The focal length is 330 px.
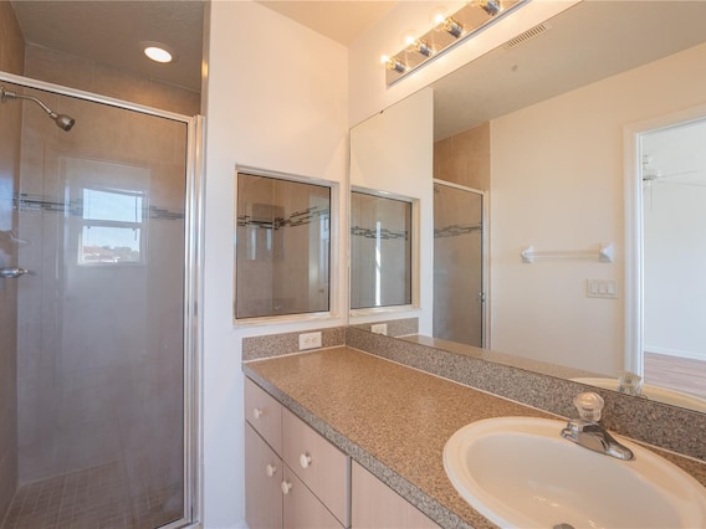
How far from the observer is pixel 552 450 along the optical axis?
0.80 metres

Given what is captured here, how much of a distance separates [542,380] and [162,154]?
6.30 ft

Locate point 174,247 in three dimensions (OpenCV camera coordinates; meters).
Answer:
(-0.90, -0.08, 1.68)

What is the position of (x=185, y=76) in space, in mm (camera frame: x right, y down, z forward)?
(-1120, -1263, 2236)

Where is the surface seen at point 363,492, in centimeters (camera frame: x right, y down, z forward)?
(3, 55, 80)

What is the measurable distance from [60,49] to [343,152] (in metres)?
1.78

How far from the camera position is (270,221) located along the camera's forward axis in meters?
1.76

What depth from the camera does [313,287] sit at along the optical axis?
72.4 inches

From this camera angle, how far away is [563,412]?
3.07 ft

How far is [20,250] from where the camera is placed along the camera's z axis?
1655 mm

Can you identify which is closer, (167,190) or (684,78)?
(684,78)

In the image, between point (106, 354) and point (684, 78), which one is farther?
point (106, 354)

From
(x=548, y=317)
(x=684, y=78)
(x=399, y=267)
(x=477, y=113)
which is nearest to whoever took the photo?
(x=684, y=78)

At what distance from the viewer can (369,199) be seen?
5.82 feet

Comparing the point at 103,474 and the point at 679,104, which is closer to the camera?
the point at 679,104

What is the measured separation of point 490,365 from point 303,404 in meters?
0.64

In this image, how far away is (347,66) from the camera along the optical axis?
73.8 inches

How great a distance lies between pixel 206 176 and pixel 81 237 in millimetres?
927

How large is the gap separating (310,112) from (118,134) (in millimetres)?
957

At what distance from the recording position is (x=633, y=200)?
0.89 metres

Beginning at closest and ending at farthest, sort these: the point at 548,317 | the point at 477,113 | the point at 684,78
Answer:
the point at 684,78 → the point at 548,317 → the point at 477,113

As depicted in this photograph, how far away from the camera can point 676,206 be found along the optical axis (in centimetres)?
84

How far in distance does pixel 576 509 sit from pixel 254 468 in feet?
3.88
